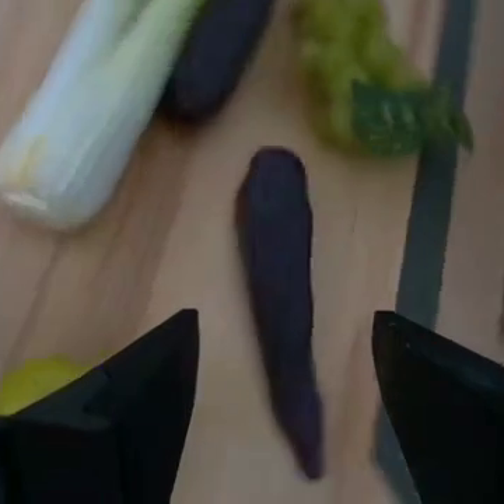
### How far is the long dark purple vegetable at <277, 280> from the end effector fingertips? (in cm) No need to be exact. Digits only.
11

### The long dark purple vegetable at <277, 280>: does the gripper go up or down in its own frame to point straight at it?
down

